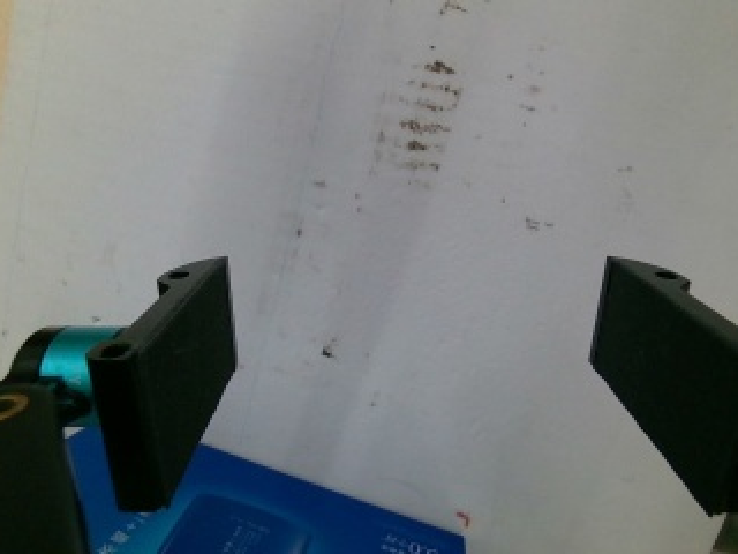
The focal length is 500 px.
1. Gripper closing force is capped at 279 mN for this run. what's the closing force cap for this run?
279 mN
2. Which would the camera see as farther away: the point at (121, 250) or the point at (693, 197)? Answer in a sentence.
Given the point at (121, 250) and the point at (693, 197), the farther one from the lens is the point at (121, 250).
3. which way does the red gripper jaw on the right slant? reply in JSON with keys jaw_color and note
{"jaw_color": "black", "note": "the right jaw is black, not red; it slants down toward the right edge"}
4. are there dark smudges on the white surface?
Yes, there are brownish-black marks scattered across it.
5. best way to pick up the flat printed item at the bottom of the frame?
Grip opposite edges, squeeze lightly.
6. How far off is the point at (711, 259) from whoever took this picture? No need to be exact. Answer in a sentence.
From where the picture was taken, the point at (711, 259) is about 28 cm away.
